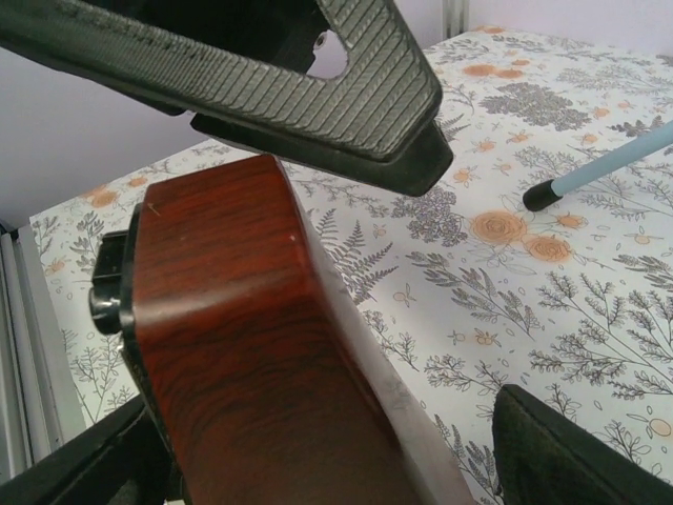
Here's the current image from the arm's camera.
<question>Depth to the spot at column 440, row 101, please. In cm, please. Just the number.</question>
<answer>7.3</answer>
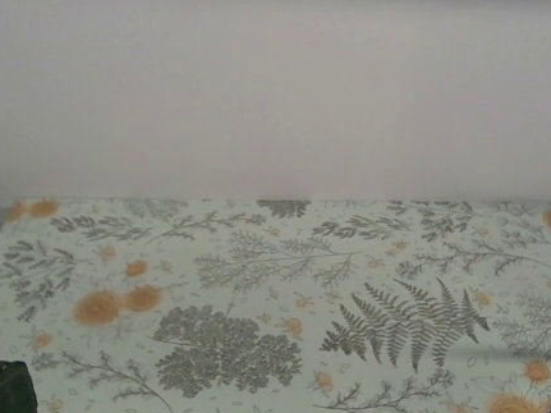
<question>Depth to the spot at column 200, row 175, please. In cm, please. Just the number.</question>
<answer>60.0</answer>
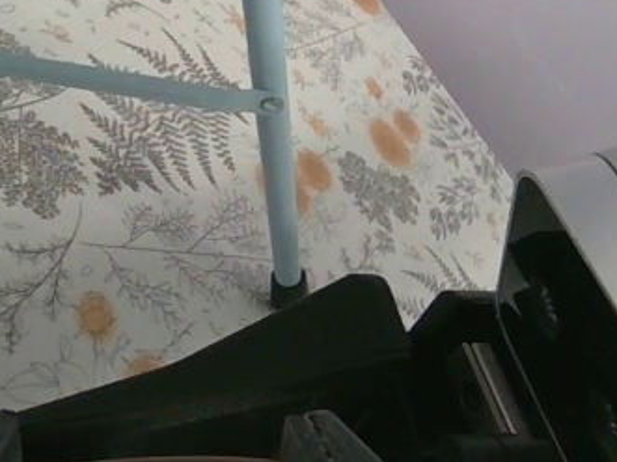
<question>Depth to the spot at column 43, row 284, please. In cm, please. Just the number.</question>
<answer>33.1</answer>
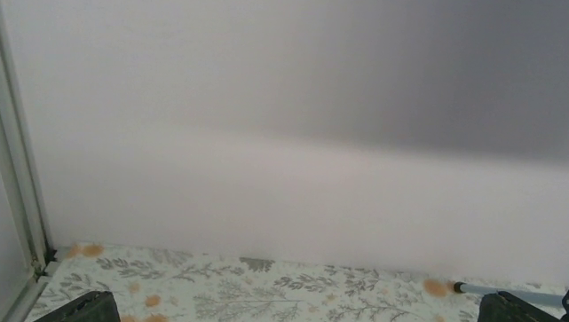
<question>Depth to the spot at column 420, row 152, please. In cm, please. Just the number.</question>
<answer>54.4</answer>
